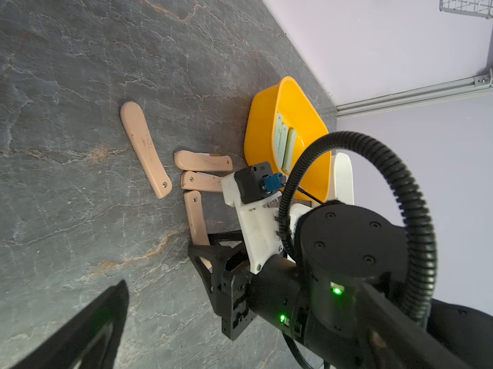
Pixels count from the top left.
Lateral offset, tool tip to the long peach knife at 132,118? Answer in inches.
4.0 left
Measured only along the gripper's pointing direction, how far away from the fingertips is the long peach knife at 132,118? Answer in inches. Leave out the unit.
6.6
